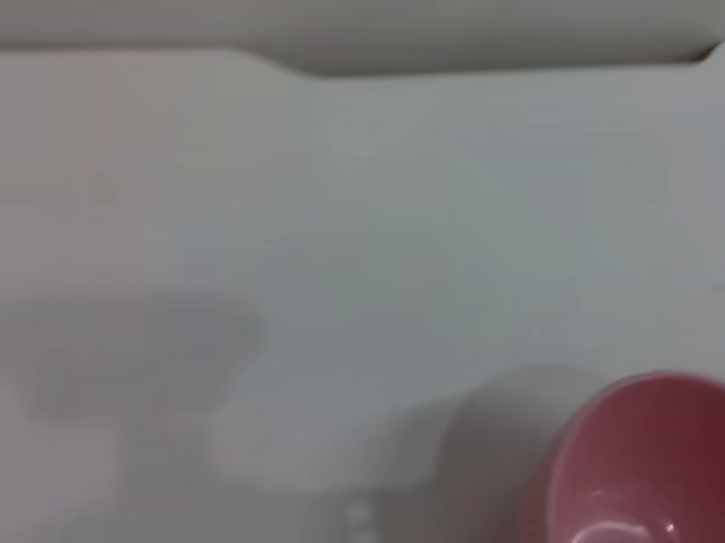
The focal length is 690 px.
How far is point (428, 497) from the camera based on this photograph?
1.033 ft

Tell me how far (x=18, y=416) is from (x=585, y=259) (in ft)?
1.007

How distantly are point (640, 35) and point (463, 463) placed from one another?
1.068 ft

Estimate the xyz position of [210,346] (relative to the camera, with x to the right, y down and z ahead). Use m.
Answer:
(-0.068, 0.034, 0.325)

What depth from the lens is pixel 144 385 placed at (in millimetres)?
310

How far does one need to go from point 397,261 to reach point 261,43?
150 mm

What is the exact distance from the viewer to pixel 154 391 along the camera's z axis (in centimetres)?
30.9

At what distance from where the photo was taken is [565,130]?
45.6cm

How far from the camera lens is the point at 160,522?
0.947ft

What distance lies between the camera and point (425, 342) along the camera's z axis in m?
0.352

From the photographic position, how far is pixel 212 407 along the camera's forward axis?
0.311 m

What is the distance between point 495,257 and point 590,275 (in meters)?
0.059

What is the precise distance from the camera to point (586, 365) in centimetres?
36.9

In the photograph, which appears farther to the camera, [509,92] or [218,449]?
[509,92]

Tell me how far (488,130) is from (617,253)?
110mm

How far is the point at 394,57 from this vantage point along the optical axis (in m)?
0.434

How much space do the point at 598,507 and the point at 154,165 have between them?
0.889ft

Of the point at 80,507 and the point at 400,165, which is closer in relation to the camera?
the point at 80,507

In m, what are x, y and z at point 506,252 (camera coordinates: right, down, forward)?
(0.087, -0.012, 0.395)

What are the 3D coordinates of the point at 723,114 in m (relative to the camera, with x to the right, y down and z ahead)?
(0.267, -0.116, 0.505)
